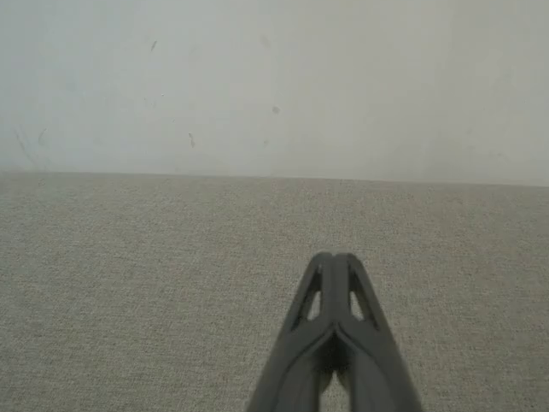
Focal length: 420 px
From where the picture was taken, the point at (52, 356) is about 252 mm away.
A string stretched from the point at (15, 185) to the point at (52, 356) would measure 290 mm.
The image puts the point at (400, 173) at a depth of 594 mm.
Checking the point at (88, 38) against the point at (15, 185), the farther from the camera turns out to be the point at (88, 38).
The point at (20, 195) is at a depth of 447 mm.
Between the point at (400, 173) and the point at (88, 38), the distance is 451 mm.
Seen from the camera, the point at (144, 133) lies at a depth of 633 mm.
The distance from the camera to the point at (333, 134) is 580 mm.
